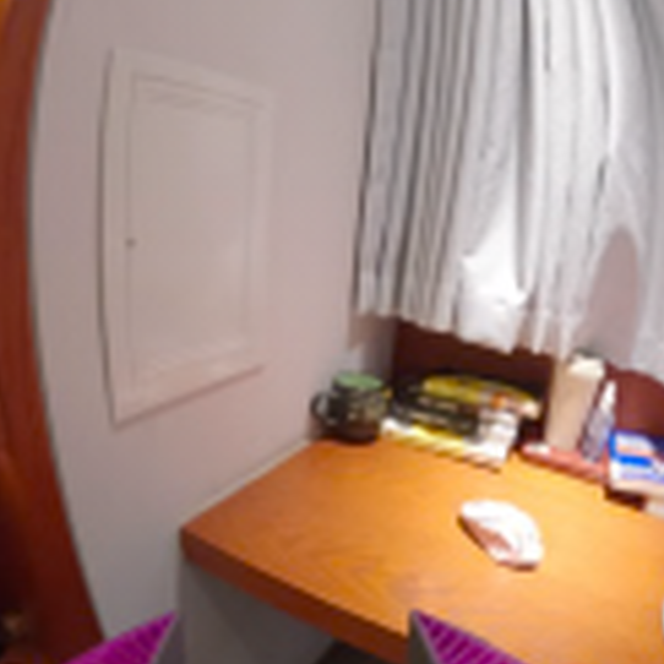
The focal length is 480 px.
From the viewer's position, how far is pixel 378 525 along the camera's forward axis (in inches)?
21.09

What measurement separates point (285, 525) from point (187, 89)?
495 mm

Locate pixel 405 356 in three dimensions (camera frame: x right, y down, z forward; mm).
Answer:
(154, 47, 992)

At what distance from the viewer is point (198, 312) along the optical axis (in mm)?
489

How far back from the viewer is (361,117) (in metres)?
0.73

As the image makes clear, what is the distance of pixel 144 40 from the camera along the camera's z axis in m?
0.36

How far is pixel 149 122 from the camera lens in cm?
38.7

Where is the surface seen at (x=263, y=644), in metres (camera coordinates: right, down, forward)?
(-0.119, 0.569, 0.734)

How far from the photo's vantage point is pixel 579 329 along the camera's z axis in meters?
0.68

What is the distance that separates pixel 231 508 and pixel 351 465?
20.5cm

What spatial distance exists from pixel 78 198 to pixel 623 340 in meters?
0.80

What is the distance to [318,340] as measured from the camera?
72.9cm

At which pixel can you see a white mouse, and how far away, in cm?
(503,525), 48.7 cm

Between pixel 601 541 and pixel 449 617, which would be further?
pixel 601 541

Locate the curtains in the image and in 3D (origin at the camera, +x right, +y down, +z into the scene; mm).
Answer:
(606, 100), at (433, -393, 581)

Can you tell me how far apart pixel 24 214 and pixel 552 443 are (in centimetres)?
80.2

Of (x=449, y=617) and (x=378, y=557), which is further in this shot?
(x=378, y=557)

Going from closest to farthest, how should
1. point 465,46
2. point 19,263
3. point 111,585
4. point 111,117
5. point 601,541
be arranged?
point 19,263 → point 111,117 → point 111,585 → point 601,541 → point 465,46

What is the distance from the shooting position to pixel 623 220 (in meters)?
0.61

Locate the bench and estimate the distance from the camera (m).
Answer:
(361, 525), 0.537 m
